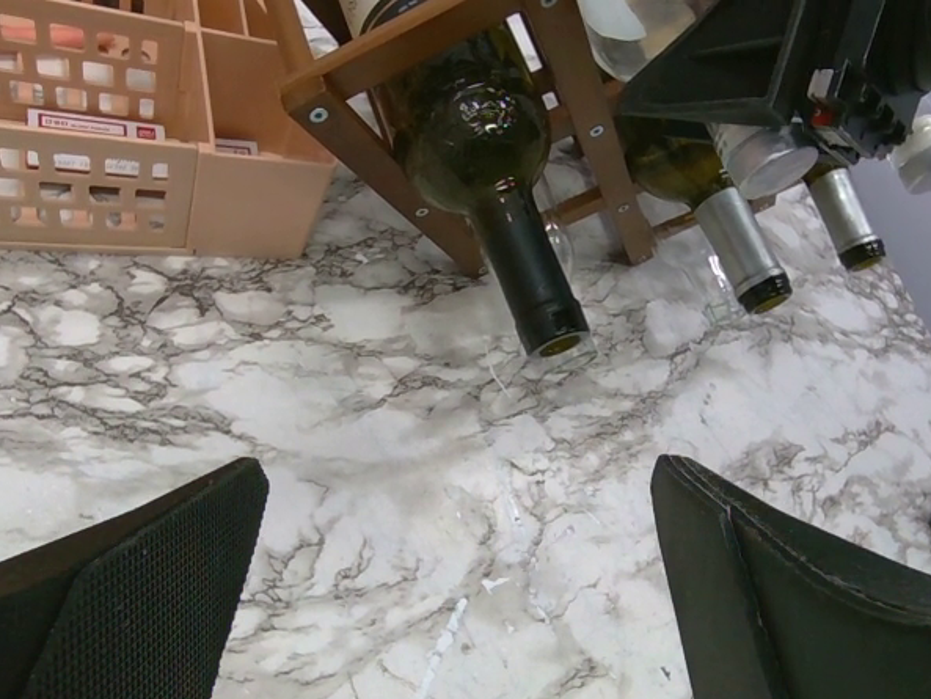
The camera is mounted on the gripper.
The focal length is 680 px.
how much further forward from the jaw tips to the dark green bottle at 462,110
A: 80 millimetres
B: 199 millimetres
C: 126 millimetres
B
